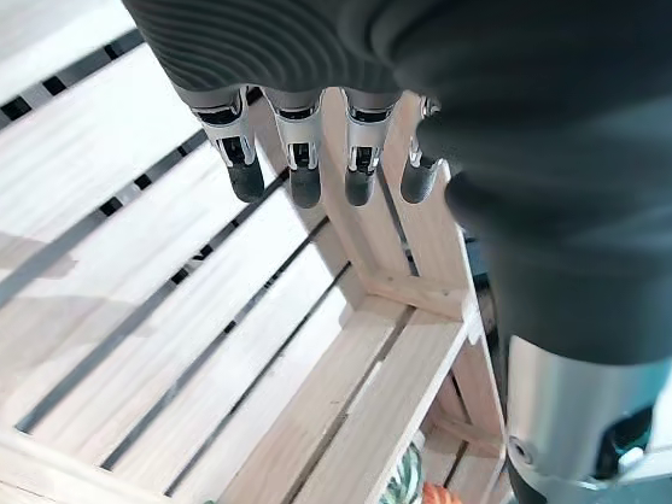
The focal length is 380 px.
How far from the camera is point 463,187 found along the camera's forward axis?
0.213 feet

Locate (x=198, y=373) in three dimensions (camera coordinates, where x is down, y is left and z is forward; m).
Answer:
(0.115, 0.130, 0.347)

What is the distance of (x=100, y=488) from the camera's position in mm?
265

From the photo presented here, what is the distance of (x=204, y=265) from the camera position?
345mm

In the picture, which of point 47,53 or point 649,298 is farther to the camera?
point 47,53

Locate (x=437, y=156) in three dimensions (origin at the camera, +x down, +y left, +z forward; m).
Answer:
(-0.017, -0.018, 0.069)

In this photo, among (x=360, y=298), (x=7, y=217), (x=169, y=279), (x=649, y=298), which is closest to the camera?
(x=649, y=298)

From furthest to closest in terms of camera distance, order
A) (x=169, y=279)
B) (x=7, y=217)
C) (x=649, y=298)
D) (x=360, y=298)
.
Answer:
(x=360, y=298) → (x=169, y=279) → (x=7, y=217) → (x=649, y=298)

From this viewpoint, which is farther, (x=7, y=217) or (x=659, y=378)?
(x=7, y=217)

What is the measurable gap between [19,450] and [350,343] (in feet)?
1.11

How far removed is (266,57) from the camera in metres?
0.08

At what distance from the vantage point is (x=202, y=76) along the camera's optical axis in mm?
89

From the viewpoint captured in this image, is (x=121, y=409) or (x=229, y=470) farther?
(x=229, y=470)

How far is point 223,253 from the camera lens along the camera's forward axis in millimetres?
360

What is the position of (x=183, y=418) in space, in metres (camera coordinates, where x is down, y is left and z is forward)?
(0.155, 0.141, 0.339)

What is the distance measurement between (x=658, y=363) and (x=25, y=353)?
0.32 metres

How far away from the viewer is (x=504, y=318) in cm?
7.6

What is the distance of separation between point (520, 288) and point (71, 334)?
0.30m

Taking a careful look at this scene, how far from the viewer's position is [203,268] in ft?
1.13

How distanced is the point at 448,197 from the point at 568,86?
2.5 cm

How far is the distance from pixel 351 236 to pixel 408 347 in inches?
6.09

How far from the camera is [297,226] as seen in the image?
1.398 feet

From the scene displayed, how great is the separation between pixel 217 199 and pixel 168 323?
4.73 inches
